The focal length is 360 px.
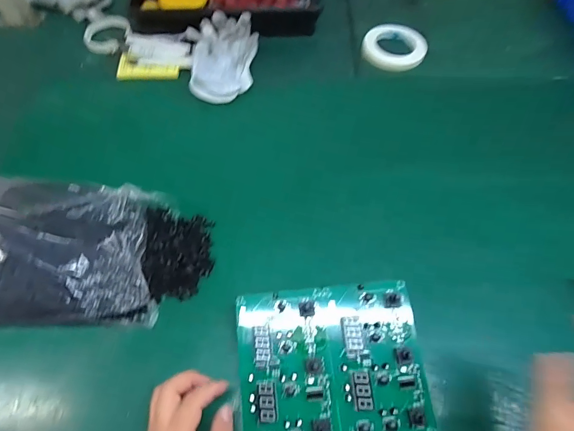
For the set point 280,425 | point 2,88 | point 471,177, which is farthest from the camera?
point 2,88

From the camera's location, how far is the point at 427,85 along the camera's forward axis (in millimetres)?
664

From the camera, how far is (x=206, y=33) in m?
0.701

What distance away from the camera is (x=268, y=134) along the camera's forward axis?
0.729 m

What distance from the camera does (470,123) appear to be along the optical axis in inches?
24.11

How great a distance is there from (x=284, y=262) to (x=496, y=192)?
1.255 feet

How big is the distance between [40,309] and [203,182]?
36.5 centimetres

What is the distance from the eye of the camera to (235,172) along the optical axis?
2.377 ft

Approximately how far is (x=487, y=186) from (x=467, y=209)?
1.76 inches

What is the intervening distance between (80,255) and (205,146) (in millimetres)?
337

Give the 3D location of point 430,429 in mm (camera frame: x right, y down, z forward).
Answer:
(150, 225, 381)

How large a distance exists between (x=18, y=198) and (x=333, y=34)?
0.618 m

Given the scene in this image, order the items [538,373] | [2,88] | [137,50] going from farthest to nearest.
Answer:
[2,88]
[137,50]
[538,373]

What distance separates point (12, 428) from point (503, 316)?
1.963 feet

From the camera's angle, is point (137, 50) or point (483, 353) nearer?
point (483, 353)

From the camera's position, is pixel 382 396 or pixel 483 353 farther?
pixel 483 353

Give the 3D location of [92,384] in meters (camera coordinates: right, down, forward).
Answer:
(-0.219, 0.190, 0.404)

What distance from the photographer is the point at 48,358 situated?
41.1 centimetres

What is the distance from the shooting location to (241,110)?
2.342ft

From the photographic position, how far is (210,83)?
62.4cm

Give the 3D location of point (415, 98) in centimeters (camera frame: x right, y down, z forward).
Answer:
(23.6, -21.5, 67.3)

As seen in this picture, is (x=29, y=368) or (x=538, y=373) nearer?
(x=538, y=373)

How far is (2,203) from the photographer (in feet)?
1.409
